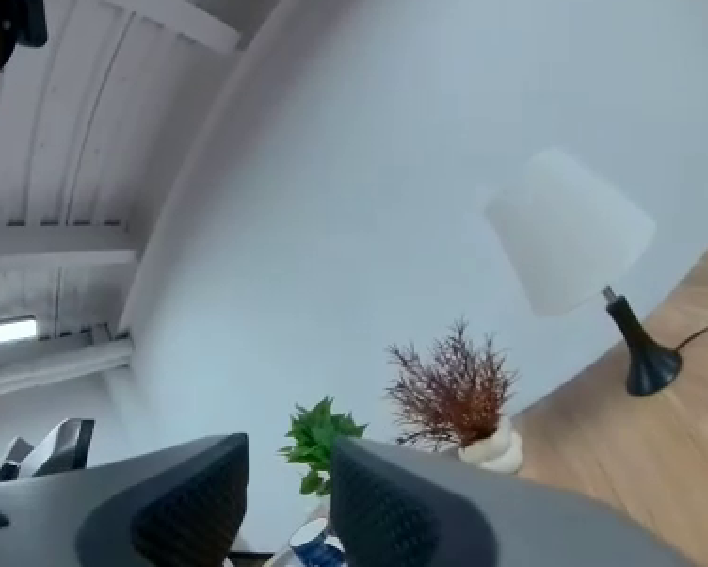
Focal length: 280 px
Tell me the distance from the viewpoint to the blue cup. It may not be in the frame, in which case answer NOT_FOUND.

Approx. 0.329 m.

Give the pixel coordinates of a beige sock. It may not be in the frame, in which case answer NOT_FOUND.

NOT_FOUND

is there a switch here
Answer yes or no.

No.

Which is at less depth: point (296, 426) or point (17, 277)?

Point (296, 426).

